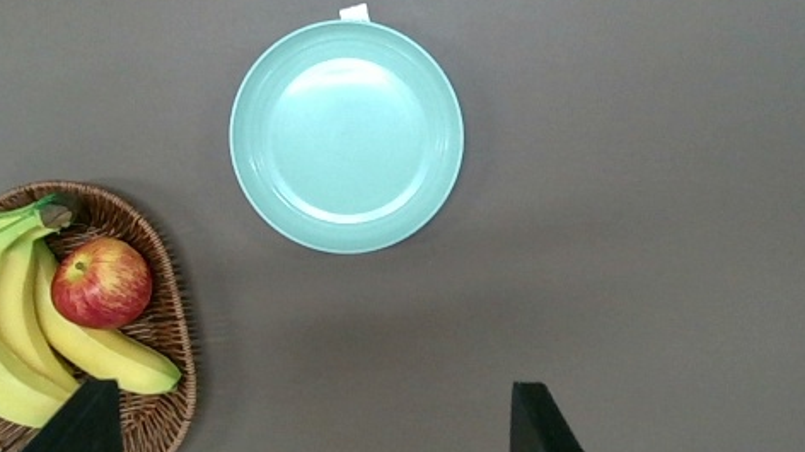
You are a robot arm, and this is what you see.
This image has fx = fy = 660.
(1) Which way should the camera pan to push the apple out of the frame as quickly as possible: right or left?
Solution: Right
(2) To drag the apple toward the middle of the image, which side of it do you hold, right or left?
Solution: Right
